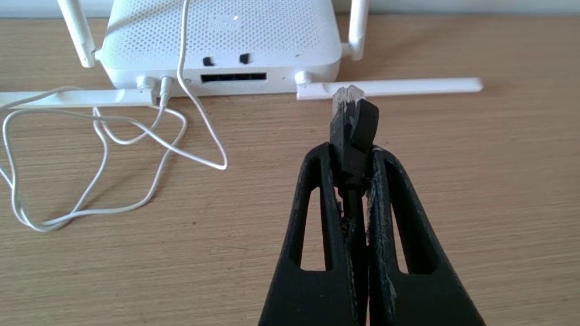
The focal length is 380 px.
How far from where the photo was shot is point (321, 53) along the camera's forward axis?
1.103 ft

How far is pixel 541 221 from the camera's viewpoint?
26.6cm

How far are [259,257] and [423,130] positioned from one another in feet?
0.56

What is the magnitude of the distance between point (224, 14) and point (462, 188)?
262mm

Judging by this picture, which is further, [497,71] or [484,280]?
[497,71]

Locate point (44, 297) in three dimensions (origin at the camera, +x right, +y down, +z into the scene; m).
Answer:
(-0.160, 0.088, 0.256)

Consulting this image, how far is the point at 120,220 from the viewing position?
28.7cm

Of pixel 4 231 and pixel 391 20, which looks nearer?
pixel 4 231

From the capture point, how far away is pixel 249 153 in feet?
1.04

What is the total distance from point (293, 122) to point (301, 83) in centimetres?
3.5

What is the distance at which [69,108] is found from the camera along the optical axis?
343 millimetres

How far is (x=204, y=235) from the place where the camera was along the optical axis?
0.28m

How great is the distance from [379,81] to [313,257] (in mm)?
174

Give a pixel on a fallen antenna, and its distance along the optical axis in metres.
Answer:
(392, 86), 0.335 metres

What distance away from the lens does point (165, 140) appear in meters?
0.33

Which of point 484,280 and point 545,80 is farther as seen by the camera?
point 545,80

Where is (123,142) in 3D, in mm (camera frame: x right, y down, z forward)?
(-135, -16, 319)

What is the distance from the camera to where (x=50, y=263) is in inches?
10.61
